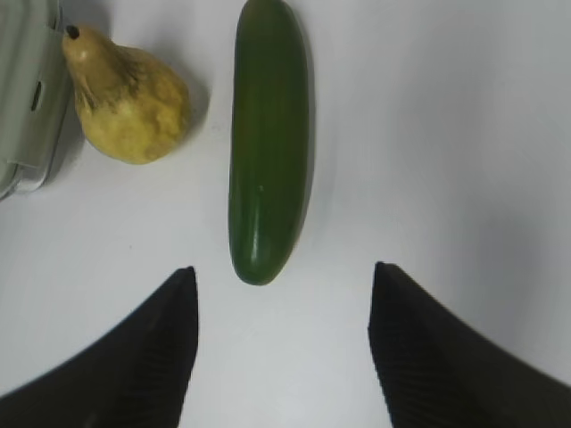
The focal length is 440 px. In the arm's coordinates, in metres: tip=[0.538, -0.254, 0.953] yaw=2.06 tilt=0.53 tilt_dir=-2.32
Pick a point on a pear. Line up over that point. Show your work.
Pear: at (125, 107)
Where the gripper would land: (325, 254)
Error right in the image: about -0.105 m
Error up in the image: about 0.083 m
Image right, in the arm's axes = (cos(yaw), sin(yaw)) = (cos(2.06), sin(2.06)) = (-0.470, 0.883)
Image up, in the arm's axes = (-sin(yaw), cos(yaw)) = (-0.883, -0.470)
Move = error right * image right + error up * image up = -0.105 * (-0.470, 0.883) + 0.083 * (-0.883, -0.470) = (-0.024, -0.132) m
Goal = tip + move = (0.538, -0.254) + (-0.024, -0.132) = (0.514, -0.386) m
Distance to move = sqrt((-0.024)^2 + (-0.132)^2) = 0.134 m
Already lined up (within 0.02 m)? 0.134 >= 0.02, so no
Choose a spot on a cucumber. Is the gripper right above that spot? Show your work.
Cucumber: at (266, 144)
Where the gripper would land: (325, 254)
Error right in the image: about -0.030 m
Error up in the image: about 0.065 m
Image right, in the arm's axes = (cos(yaw), sin(yaw)) = (cos(2.06), sin(2.06)) = (-0.470, 0.883)
Image up, in the arm's axes = (-sin(yaw), cos(yaw)) = (-0.883, -0.470)
Move = error right * image right + error up * image up = -0.030 * (-0.470, 0.883) + 0.065 * (-0.883, -0.470) = (-0.043, -0.057) m
Goal = tip + move = (0.538, -0.254) + (-0.043, -0.057) = (0.495, -0.311) m
Distance to move = sqrt((-0.043)^2 + (-0.057)^2) = 0.071 m
Lined up (within 0.02 m)? 0.071 >= 0.02, so no
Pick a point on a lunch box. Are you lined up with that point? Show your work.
Lunch box: at (22, 97)
Where the gripper would land: (325, 254)
Error right in the image: about -0.171 m
Error up in the image: about 0.093 m
Image right, in the arm's axes = (cos(yaw), sin(yaw)) = (cos(2.06), sin(2.06)) = (-0.470, 0.883)
Image up, in the arm's axes = (-sin(yaw), cos(yaw)) = (-0.883, -0.470)
Move = error right * image right + error up * image up = -0.171 * (-0.470, 0.883) + 0.093 * (-0.883, -0.470) = (-0.002, -0.195) m
Goal = tip + move = (0.538, -0.254) + (-0.002, -0.195) = (0.536, -0.449) m
Distance to move = sqrt((-0.002)^2 + (-0.195)^2) = 0.195 m
Lined up (within 0.02 m)? 0.195 >= 0.02, so no
